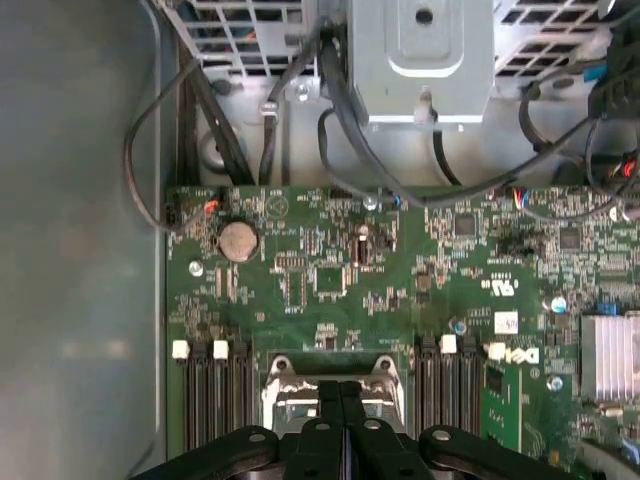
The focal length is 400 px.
What depth does the camera see the surface at (559, 105) at in millimeters? Tell me briefly. -> Estimated at 231 mm.
Using depth, how far is the surface at (287, 311) from the surface at (264, 112) in millimeters? Tell me briefly. -> Straight line: 113 mm.
Where along the depth axis is the surface at (287, 311), counting from the camera in millimeters? Tell me briefly. -> The camera is 215 mm from the surface at (287, 311).
Between the surface at (117, 358) and the surface at (232, 417), what's closest to the camera? Tell me briefly. -> The surface at (117, 358) is in front.
Which one's further back, the surface at (514, 369) or the surface at (264, 112)? Tell me briefly. -> the surface at (264, 112)
Compute the depth of the surface at (469, 399) in camera coordinates. Use millimeters. Tell me briefly. -> I'd estimate 211 mm.
